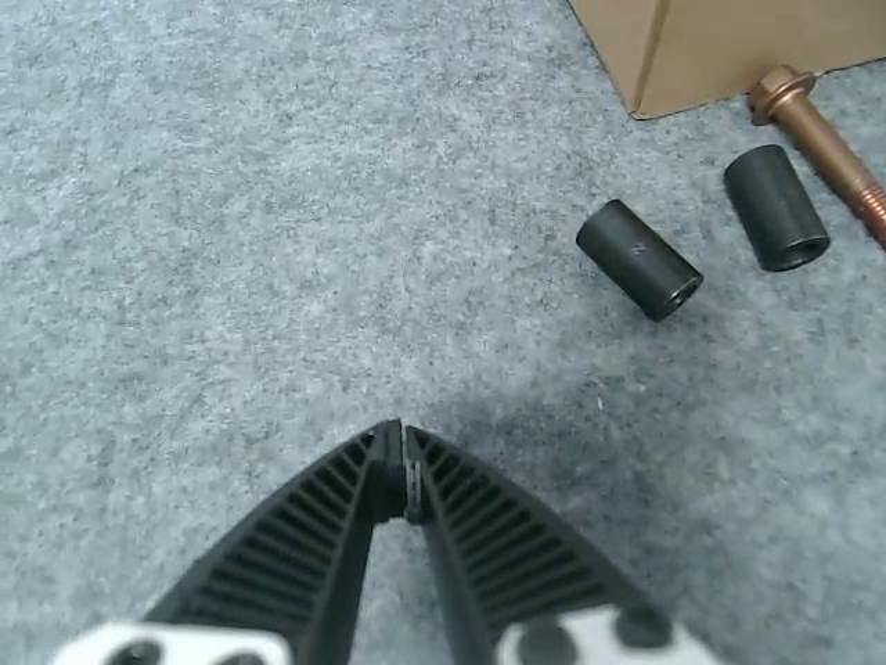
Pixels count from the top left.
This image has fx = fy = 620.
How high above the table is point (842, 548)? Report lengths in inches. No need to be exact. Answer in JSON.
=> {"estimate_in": 0}
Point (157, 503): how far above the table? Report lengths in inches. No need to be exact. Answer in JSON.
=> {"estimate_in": 0}
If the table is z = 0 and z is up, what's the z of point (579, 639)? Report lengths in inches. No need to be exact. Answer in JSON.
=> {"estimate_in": 3}
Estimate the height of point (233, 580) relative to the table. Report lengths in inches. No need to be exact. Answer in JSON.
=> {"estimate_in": 3}
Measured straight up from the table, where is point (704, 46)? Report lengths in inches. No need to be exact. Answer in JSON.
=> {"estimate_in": 1}
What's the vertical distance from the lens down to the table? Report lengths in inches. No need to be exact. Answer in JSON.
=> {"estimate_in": 7}
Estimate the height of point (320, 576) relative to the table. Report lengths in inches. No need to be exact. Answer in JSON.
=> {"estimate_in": 3}
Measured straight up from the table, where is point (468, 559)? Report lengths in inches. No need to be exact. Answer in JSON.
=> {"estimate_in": 3}
